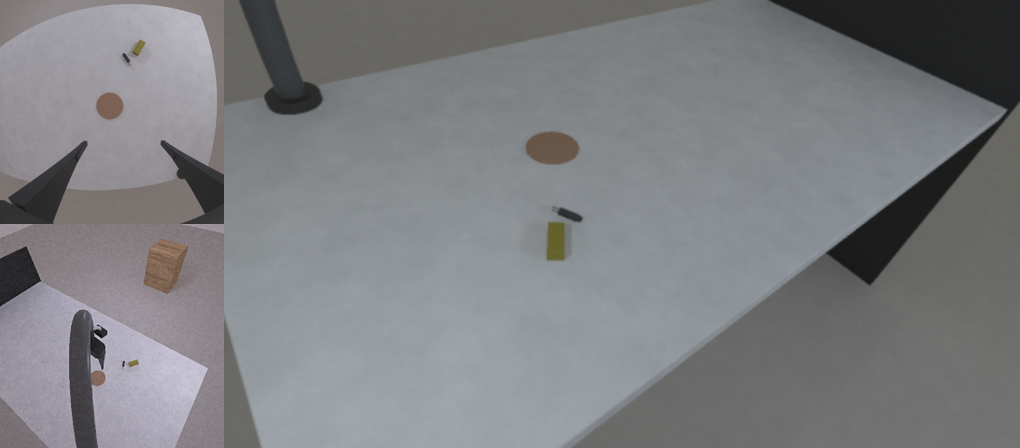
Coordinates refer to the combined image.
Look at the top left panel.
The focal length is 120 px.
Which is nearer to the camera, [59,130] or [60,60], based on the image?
[60,60]

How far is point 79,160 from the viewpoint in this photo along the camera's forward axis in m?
0.46

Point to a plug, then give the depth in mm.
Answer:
[127, 59], 378 mm

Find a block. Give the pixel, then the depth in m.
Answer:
(138, 47), 0.361 m

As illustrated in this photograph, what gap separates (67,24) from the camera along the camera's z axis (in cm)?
37.1

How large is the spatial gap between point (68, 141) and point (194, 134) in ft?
1.81

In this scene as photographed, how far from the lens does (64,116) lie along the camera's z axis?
0.43 meters

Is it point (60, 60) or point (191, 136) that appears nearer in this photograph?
point (60, 60)

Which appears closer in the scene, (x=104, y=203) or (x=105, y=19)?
(x=105, y=19)

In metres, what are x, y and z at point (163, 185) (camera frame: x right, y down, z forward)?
(0.738, 1.074, 1.315)

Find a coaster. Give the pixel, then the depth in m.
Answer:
(109, 105), 0.416 m

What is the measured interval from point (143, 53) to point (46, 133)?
1.701 ft

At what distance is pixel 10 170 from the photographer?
20.37 inches

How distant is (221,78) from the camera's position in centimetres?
103.9

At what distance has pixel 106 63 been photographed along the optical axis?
396mm

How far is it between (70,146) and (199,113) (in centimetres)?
58.2

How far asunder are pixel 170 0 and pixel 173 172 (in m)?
1.97

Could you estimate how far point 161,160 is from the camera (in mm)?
448

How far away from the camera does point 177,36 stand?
0.36 meters

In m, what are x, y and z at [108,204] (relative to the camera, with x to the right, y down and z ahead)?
(-0.074, 1.458, 1.409)
